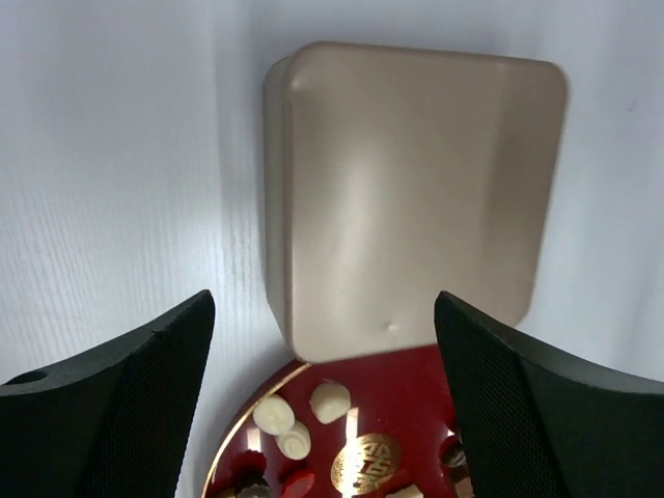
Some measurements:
end effector to the lid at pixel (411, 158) axial ... 101mm
lateral gap from the jaws to the lid ... 47mm right
